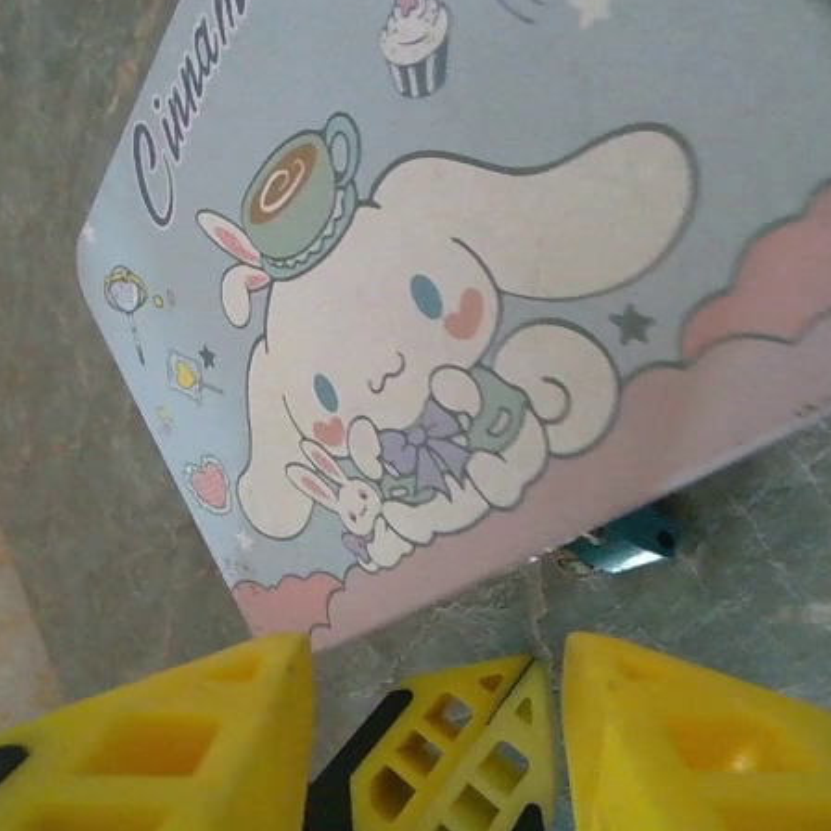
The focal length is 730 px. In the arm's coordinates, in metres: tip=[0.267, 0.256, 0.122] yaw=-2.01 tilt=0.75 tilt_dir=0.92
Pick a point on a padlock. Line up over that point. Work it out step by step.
Padlock: at (626, 549)
Spot straight below the gripper: (745, 443)
Offset right in the picture: about -0.020 m
Offset up in the picture: about -0.029 m
Picture right, in the arm's axes = (cos(yaw), sin(yaw)) = (cos(-2.01), sin(-2.01)) = (-0.425, -0.905)
Picture up, in the arm's axes = (-sin(yaw), cos(yaw)) = (0.905, -0.425)
Move = offset right * picture right + offset up * picture up = -0.020 * (-0.425, -0.905) + (-0.029) * (0.905, -0.425) = (-0.018, 0.030) m
Target = tip + move = (0.267, 0.256) + (-0.018, 0.030) = (0.249, 0.286) m
Length of the move = sqrt((-0.018)^2 + 0.030^2) = 0.035 m
Lined up already (within 0.02 m)? 0.035 >= 0.02, so no
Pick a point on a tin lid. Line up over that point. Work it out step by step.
Tin lid: at (449, 308)
Spot straight below the gripper: (745, 443)
Offset right in the picture: about -0.026 m
Offset up in the picture: about 0.040 m
Picture right, in the arm's axes = (cos(yaw), sin(yaw)) = (cos(-2.01), sin(-2.01)) = (-0.425, -0.905)
Picture up, in the arm's axes = (-sin(yaw), cos(yaw)) = (0.905, -0.425)
Move = offset right * picture right + offset up * picture up = -0.026 * (-0.425, -0.905) + 0.040 * (0.905, -0.425) = (0.047, 0.007) m
Target = tip + move = (0.267, 0.256) + (0.047, 0.007) = (0.314, 0.263) m
Length of the move = sqrt(0.047^2 + 0.007^2) = 0.048 m
Lined up already (within 0.02 m)? 0.048 >= 0.02, so no
